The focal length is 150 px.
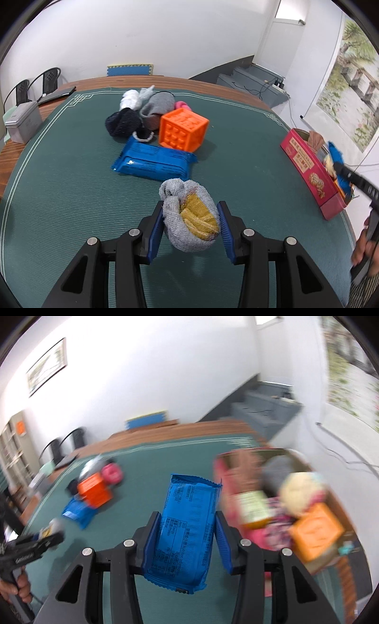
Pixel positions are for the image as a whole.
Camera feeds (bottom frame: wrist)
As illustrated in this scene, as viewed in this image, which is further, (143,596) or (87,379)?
(87,379)

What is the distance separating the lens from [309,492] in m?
0.138

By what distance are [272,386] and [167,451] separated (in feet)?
5.830

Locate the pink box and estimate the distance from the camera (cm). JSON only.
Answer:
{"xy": [227, 482], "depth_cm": 21.7}

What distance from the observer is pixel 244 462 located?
203mm

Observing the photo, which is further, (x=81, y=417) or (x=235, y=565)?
(x=81, y=417)

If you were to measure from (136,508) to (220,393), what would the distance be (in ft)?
6.463

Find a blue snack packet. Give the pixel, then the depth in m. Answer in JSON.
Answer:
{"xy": [187, 529], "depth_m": 0.104}

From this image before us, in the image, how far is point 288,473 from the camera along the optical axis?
0.207 metres

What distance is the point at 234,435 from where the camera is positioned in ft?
1.563

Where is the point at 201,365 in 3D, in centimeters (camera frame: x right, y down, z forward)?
(19.5, -145.1, 145.0)

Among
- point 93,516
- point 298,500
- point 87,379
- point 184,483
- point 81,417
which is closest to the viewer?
point 184,483

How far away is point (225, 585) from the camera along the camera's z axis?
0.141m

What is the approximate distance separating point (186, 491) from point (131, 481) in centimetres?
25.3

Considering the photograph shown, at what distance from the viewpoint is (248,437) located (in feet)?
1.488

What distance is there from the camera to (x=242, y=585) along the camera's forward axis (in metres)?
0.047

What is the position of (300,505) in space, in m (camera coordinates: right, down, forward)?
(0.151, 0.037, 0.144)

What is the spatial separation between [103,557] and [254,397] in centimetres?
199.1

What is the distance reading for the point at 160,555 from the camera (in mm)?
93
